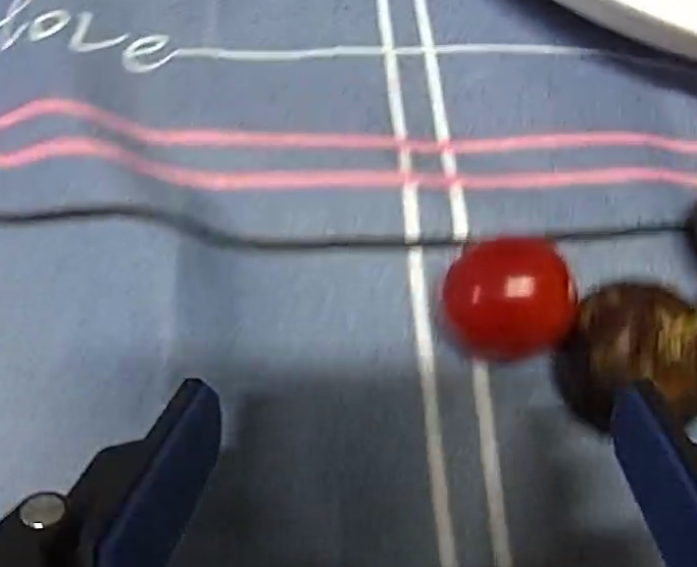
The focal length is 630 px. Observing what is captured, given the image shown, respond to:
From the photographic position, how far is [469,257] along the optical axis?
147 mm

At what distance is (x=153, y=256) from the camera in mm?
157

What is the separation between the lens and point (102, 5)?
0.648ft

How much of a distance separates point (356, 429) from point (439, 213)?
6.5 centimetres

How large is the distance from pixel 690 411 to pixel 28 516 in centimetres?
14.4

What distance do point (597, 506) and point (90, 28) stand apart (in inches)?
8.42

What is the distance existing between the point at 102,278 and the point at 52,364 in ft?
0.09

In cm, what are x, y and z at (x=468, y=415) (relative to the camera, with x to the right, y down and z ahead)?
(2.9, 3.3, 15.2)

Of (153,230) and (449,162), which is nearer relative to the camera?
(153,230)

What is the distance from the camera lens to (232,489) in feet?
0.46

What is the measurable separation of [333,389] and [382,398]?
12mm

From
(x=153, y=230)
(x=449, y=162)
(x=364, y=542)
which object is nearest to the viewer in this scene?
(x=364, y=542)

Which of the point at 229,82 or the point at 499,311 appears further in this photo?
the point at 229,82

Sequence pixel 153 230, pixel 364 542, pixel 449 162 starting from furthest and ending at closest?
pixel 449 162
pixel 153 230
pixel 364 542

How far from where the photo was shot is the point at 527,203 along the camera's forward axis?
6.91 inches

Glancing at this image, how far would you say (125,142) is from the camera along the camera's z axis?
172 mm

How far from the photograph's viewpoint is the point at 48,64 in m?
0.18

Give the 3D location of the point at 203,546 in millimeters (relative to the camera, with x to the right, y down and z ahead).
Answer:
(-34, 61, 133)

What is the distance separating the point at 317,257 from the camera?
0.17 metres

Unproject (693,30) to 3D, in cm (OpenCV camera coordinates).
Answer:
(10.7, -7.8, 16.2)

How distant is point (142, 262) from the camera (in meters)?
0.16

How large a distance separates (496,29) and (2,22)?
7.14 inches

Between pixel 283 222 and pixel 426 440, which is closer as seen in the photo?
pixel 426 440
